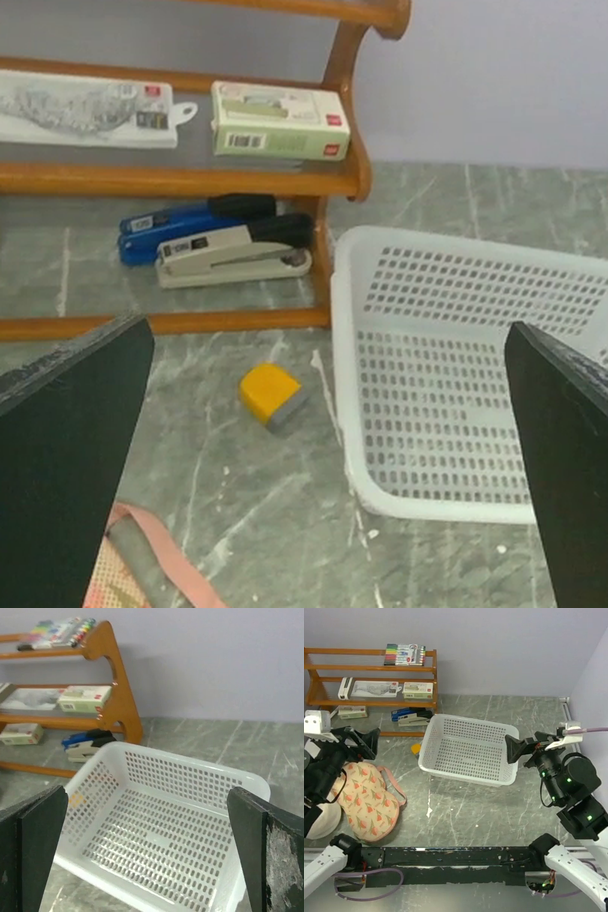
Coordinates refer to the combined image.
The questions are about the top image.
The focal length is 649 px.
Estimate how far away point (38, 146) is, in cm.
48.2
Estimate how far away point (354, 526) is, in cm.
51.7
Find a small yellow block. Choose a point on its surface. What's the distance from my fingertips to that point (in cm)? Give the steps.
Where the fingertips would meet: pixel (326, 333), depth ~ 14.9 cm
Small yellow block: pixel (271, 396), depth ~ 54.9 cm
Forward = object depth - fingertip depth = 54.9 - 14.9 = 40.0 cm
Right of the fingertips ~ -6.3 cm
Down from the fingertips ~ 10.0 cm
Total distance = sqrt(forward**2 + right**2 + down**2) = sqrt(40.0**2 + (-6.3)**2 + 10.0**2) = 41.7 cm
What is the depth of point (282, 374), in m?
0.564
